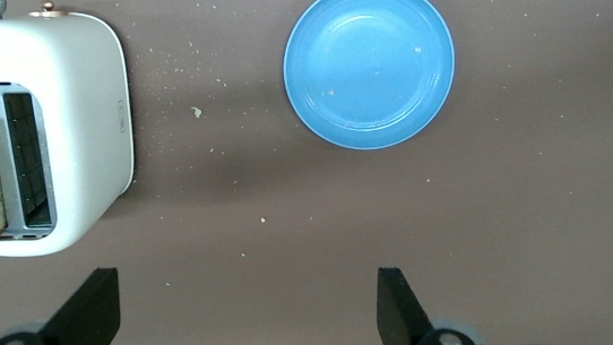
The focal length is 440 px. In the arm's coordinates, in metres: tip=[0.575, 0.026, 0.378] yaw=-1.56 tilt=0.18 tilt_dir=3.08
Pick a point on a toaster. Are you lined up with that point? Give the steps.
Toaster: pixel (45, 75)
Going straight down, the gripper lands at: (272, 78)
Offset right in the image ≈ -0.190 m
Offset up in the image ≈ 0.038 m
Image right, in the arm's axes = (cos(yaw), sin(yaw)) = (cos(-1.56), sin(-1.56)) = (0.011, -1.000)
Image up, in the arm's axes = (-sin(yaw), cos(yaw)) = (1.000, 0.011)
Move = offset right × image right + offset up × image up = -0.190 × (0.011, -1.000) + 0.038 × (1.000, 0.011) = (0.036, 0.190) m
New position = tip + move = (0.575, 0.026) + (0.036, 0.190) = (0.611, 0.216) m
Length of the move = √(0.036² + 0.190²) = 0.193 m
Lined up (within 0.02 m)? 0.193 ≥ 0.02, so no
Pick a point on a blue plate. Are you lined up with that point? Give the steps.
Blue plate: pixel (370, 50)
Going straight down, the gripper lands at: (272, 78)
Offset right in the image ≈ 0.117 m
Offset up in the image ≈ 0.034 m
Image right, in the arm's axes = (cos(yaw), sin(yaw)) = (cos(-1.56), sin(-1.56)) = (0.011, -1.000)
Image up, in the arm's axes = (-sin(yaw), cos(yaw)) = (1.000, 0.011)
Move = offset right × image right + offset up × image up = 0.117 × (0.011, -1.000) + 0.034 × (1.000, 0.011) = (0.035, -0.117) m
New position = tip + move = (0.575, 0.026) + (0.035, -0.117) = (0.610, -0.091) m
Length of the move = √(0.035² + (-0.117)²) = 0.122 m
Lined up (within 0.02 m)? 0.122 ≥ 0.02, so no
